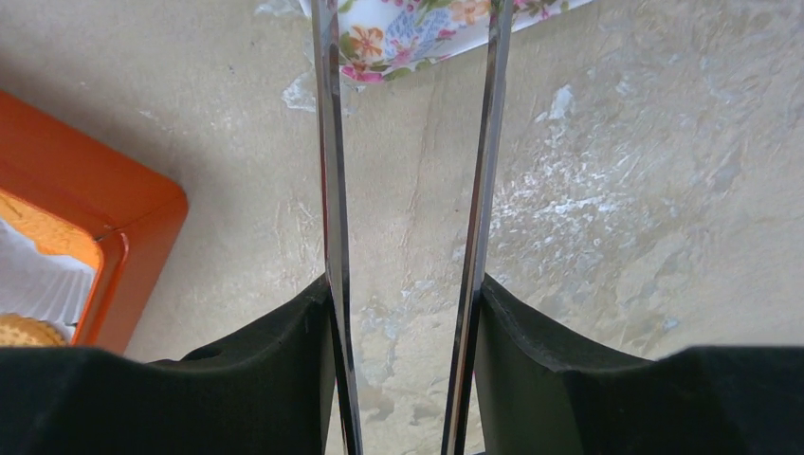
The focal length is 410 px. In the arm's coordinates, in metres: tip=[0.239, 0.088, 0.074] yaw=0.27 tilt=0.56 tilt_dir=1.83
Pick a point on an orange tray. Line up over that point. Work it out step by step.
Orange tray: pixel (99, 210)
Where the gripper would land: (406, 221)
Offset right in the picture ~ -0.115 m
Offset up in the picture ~ 0.022 m
Picture right, in the arm's axes = (cos(yaw), sin(yaw)) = (cos(0.27), sin(0.27)) = (0.964, 0.267)
Picture up, in the arm's axes = (-sin(yaw), cos(yaw)) = (-0.267, 0.964)
Move = offset right * picture right + offset up * picture up = -0.115 * (0.964, 0.267) + 0.022 * (-0.267, 0.964) = (-0.117, -0.009) m
Target = tip + move = (0.239, 0.088) + (-0.117, -0.009) = (0.122, 0.079) m
Distance to move = sqrt((-0.117)**2 + (-0.009)**2) = 0.117 m
Lined up to begin with (within 0.02 m)? 0.117 >= 0.02, so no
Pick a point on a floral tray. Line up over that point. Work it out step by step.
Floral tray: pixel (403, 35)
Where the gripper would land: (406, 221)
Offset right in the picture ~ -0.001 m
Offset up in the picture ~ 0.086 m
Picture right, in the arm's axes = (cos(yaw), sin(yaw)) = (cos(0.27), sin(0.27)) = (0.964, 0.267)
Picture up, in the arm's axes = (-sin(yaw), cos(yaw)) = (-0.267, 0.964)
Move = offset right * picture right + offset up * picture up = -0.001 * (0.964, 0.267) + 0.086 * (-0.267, 0.964) = (-0.024, 0.083) m
Target = tip + move = (0.239, 0.088) + (-0.024, 0.083) = (0.215, 0.171) m
Distance to move = sqrt((-0.024)**2 + 0.083**2) = 0.086 m
Lined up to begin with (within 0.02 m)? 0.086 >= 0.02, so no
